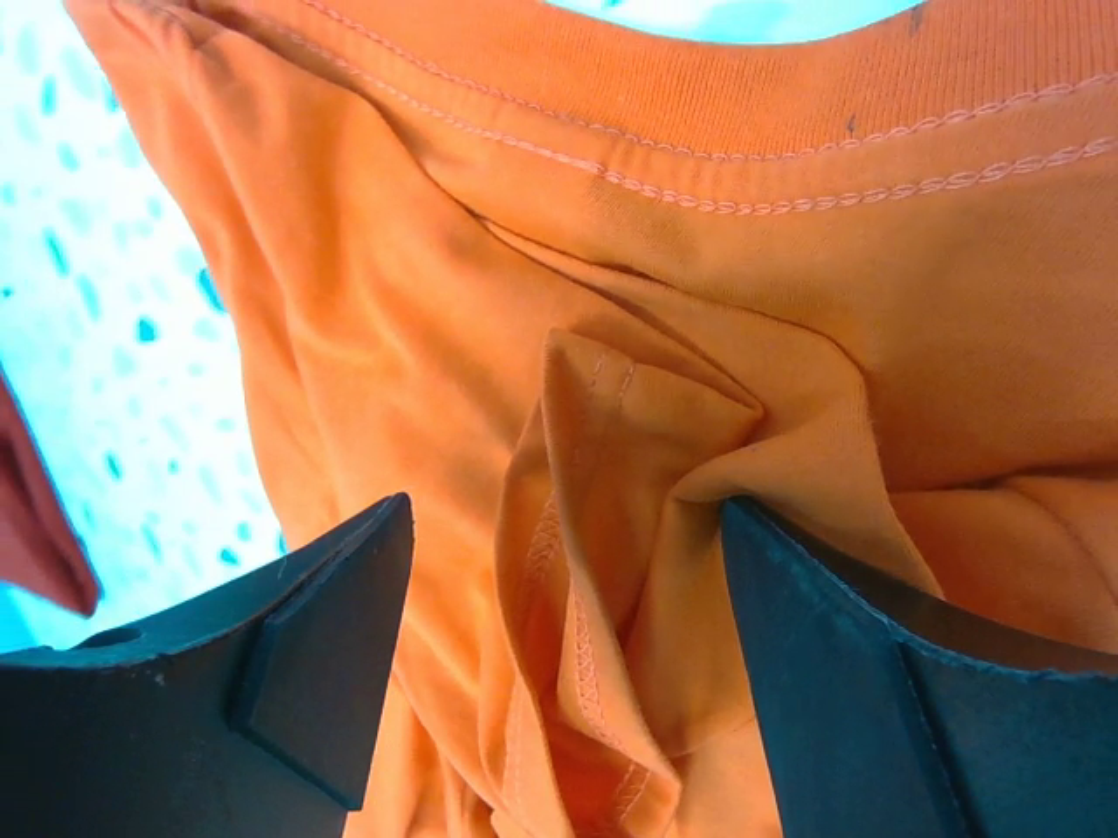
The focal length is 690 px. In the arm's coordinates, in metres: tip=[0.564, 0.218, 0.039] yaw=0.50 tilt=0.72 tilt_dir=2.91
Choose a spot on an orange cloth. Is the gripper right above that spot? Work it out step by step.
Orange cloth: pixel (577, 280)
Spot straight below the gripper: (568, 510)
Offset right in the picture ~ -0.008 m
Offset up in the picture ~ 0.046 m
Picture right, in the arm's axes = (cos(yaw), sin(yaw)) = (cos(0.50), sin(0.50)) = (0.878, 0.479)
Picture up, in the arm's axes = (-sin(yaw), cos(yaw)) = (-0.479, 0.878)
Move = offset right * picture right + offset up * picture up = -0.008 * (0.878, 0.479) + 0.046 * (-0.479, 0.878) = (-0.029, 0.037) m
Goal = tip + move = (0.564, 0.218) + (-0.029, 0.037) = (0.535, 0.255) m
Distance to move = sqrt((-0.029)**2 + 0.037**2) = 0.047 m
Lined up (within 0.02 m)? 0.047 >= 0.02, so no
